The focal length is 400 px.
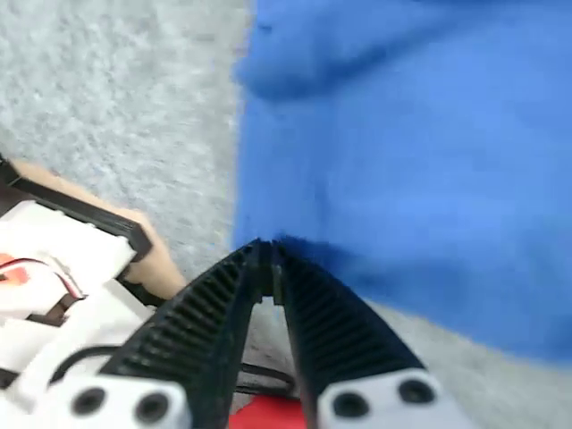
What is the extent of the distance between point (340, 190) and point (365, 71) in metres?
0.04

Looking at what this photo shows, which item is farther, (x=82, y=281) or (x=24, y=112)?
(x=82, y=281)

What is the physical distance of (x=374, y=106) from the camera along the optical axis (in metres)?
0.10

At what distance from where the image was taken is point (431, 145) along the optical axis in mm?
106

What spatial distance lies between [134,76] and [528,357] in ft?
0.53

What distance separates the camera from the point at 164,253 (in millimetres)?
176

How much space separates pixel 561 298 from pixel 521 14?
0.09m

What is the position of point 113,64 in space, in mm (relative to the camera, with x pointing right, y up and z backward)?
(-50, 43, -122)

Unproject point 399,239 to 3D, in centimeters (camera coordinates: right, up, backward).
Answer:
(3.8, -1.0, -12.9)

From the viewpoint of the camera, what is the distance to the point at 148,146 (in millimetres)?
139

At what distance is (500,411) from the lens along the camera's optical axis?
17.0 cm

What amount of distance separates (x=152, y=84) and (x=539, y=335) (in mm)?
149

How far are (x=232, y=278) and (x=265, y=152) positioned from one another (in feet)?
0.13

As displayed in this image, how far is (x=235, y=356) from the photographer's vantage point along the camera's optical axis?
0.10 meters

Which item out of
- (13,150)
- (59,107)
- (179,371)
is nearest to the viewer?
(179,371)

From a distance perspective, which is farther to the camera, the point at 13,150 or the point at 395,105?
the point at 13,150

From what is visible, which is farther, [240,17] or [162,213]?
[162,213]

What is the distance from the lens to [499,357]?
15.0cm

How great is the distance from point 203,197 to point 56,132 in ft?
0.19

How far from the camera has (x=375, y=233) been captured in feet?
0.43

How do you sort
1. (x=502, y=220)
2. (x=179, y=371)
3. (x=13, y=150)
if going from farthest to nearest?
(x=13, y=150) → (x=502, y=220) → (x=179, y=371)

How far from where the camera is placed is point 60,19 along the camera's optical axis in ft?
0.39

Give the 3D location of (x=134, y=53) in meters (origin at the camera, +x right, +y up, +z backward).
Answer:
(-0.042, 0.045, -0.118)
